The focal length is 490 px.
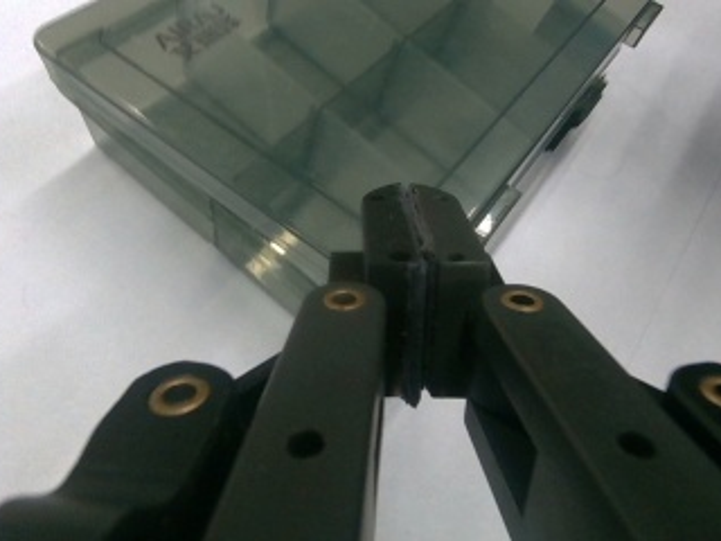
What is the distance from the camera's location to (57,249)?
166 millimetres

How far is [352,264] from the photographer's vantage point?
101 millimetres

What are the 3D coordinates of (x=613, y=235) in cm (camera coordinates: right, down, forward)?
(11.8, -1.6, 22.4)

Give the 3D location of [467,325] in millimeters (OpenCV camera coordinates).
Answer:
(20, 10, 89)

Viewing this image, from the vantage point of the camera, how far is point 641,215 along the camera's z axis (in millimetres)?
233

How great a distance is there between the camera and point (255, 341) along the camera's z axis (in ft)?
0.554

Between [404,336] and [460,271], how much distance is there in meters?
0.016

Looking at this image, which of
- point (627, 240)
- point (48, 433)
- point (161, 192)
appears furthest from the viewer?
point (627, 240)

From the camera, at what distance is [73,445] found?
5.72 inches

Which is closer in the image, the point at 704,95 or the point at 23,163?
the point at 23,163

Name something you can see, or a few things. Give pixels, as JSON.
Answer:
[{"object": "box", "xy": [325, 93]}]

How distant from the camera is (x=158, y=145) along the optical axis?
147mm

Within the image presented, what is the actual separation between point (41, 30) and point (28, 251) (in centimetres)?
6.9

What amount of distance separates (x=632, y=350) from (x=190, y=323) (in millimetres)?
177

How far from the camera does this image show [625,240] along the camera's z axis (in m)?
0.225

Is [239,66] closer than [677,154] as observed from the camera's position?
Yes

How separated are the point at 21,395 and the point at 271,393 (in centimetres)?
12.6

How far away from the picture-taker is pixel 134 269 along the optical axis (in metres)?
0.169
